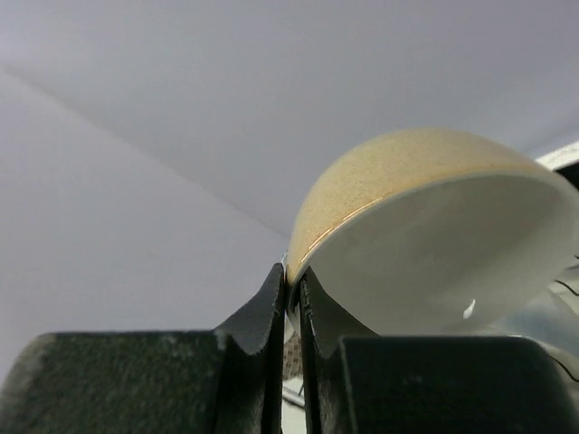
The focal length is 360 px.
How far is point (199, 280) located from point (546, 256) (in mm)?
775

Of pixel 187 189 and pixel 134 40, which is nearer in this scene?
pixel 134 40

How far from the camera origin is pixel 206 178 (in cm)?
82.6

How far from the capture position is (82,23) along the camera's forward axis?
0.549 meters

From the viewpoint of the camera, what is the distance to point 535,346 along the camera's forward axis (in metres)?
0.033

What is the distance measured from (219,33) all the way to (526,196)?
455 millimetres

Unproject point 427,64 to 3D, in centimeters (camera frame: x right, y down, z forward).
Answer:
(15.0, -18.2, 40.6)

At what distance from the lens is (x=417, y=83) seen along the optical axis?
43.1 centimetres

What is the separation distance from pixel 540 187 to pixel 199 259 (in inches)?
31.23

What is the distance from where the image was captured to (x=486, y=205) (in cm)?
15.6

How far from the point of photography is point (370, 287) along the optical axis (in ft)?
0.604

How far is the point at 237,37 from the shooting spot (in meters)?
0.467

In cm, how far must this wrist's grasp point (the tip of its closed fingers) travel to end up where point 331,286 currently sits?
3.5

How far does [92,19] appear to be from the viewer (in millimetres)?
535

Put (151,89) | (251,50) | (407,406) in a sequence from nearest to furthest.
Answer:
(407,406) → (251,50) → (151,89)

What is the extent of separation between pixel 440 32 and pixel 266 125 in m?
0.304

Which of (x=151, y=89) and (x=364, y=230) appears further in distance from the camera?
(x=151, y=89)

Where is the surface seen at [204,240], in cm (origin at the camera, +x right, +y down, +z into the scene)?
(-22.6, 4.2, 86.9)

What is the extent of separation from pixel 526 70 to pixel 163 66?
50.1 cm

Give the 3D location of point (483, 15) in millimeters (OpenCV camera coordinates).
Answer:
(183, -202, 343)

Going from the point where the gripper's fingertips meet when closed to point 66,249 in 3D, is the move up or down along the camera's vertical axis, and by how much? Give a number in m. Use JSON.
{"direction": "down", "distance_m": 0.037}

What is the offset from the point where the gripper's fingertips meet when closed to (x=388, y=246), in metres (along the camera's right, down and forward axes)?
(0.048, -0.006, 0.032)

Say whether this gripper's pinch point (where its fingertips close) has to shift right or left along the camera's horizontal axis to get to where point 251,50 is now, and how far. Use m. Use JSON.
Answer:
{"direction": "left", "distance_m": 0.059}

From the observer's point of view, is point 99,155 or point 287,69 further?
point 99,155

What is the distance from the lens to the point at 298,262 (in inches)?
4.72

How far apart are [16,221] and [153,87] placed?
40.3 cm

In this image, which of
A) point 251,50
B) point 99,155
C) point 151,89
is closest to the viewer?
point 251,50
